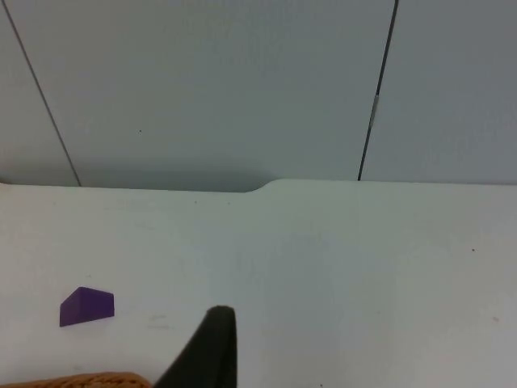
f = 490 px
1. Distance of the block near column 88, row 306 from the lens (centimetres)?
54.7 cm
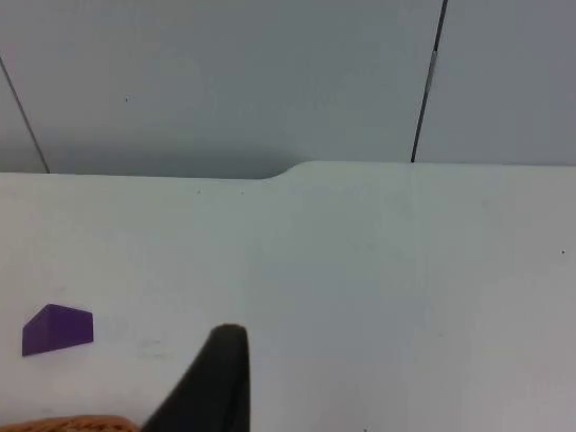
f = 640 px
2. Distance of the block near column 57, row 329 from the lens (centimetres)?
54.6 cm
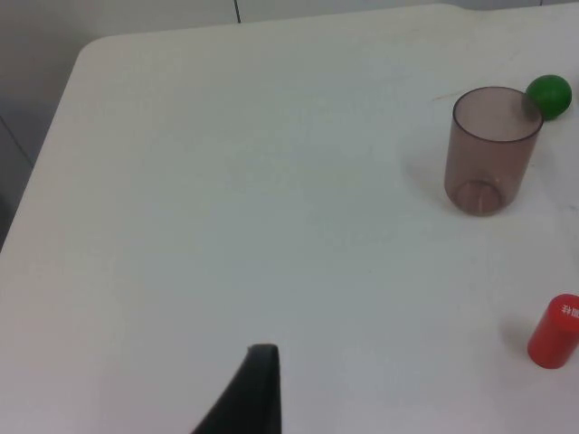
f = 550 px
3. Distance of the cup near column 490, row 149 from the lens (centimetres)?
43.5 cm
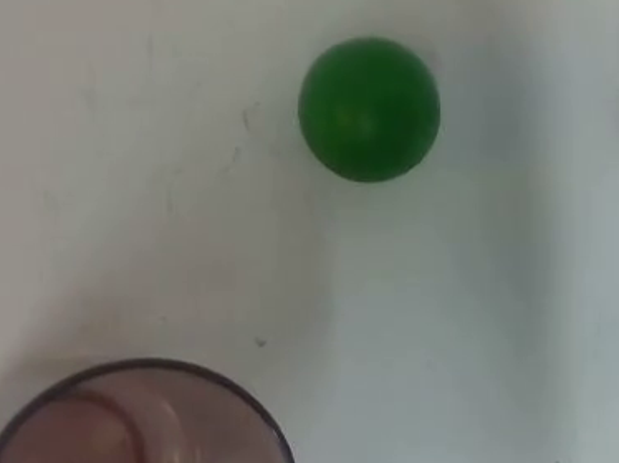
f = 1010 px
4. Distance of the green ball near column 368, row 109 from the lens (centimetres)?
31.2 cm
